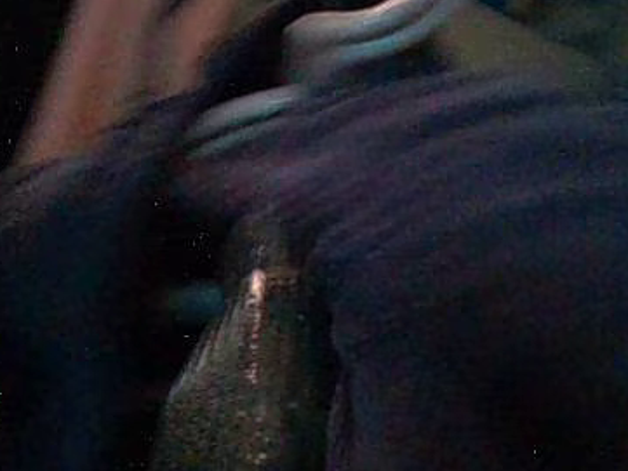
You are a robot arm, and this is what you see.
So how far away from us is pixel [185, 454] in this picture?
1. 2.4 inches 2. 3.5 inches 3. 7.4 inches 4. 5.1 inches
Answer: 1.
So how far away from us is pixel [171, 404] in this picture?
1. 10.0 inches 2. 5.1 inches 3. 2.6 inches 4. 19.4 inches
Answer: 3.
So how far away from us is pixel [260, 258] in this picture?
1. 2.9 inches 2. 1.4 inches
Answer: 1.
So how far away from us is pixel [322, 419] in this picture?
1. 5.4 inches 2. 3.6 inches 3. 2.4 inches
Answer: 3.
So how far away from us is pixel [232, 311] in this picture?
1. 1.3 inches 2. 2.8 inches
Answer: 2.
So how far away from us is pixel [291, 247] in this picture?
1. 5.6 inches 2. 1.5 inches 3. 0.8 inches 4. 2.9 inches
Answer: 4.
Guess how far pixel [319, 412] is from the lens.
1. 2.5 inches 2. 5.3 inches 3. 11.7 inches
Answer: 1.
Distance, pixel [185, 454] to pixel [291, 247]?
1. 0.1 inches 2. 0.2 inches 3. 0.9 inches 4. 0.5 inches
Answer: 3.
